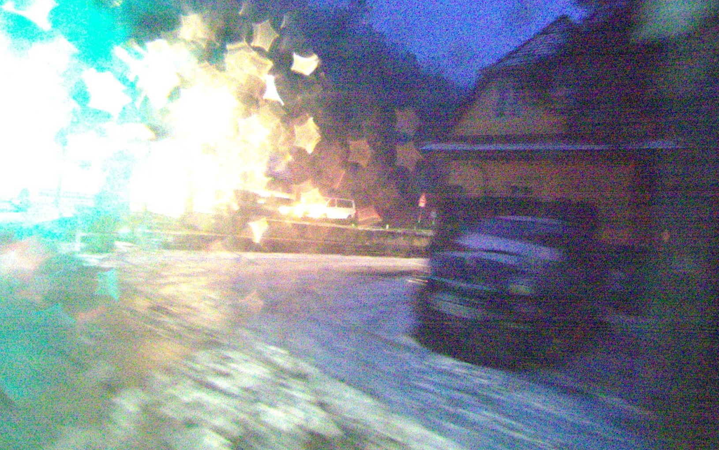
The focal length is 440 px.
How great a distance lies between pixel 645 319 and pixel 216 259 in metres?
9.47

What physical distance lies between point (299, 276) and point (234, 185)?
33187 mm

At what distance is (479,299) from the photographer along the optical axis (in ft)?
15.3

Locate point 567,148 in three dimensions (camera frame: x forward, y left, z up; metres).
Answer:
(11.12, -5.45, 1.92)

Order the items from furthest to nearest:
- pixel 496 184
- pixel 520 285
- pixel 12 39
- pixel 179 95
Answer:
pixel 179 95
pixel 496 184
pixel 12 39
pixel 520 285

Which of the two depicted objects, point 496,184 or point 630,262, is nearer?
point 630,262

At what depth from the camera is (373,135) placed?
5055 cm

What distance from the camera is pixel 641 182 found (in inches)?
452

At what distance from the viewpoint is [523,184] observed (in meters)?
12.4

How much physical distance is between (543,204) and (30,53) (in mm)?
10497

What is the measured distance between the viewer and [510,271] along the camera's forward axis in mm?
4780

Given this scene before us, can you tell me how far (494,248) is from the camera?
558 cm

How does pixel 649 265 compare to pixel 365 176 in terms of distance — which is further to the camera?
pixel 365 176

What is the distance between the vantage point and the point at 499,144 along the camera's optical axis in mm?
12528

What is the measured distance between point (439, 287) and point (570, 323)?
1555 mm

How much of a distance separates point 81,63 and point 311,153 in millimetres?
48602

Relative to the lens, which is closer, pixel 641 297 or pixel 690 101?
pixel 690 101

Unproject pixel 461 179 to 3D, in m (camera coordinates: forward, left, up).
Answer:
(13.53, -3.21, 1.37)

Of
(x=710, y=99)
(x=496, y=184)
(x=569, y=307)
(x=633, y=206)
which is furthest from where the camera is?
(x=496, y=184)

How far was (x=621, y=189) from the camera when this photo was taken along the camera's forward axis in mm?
10695

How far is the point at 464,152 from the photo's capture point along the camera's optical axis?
12999mm

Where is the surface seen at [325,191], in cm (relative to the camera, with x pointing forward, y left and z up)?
(5571, 423, 406)

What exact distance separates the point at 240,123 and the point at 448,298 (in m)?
55.9
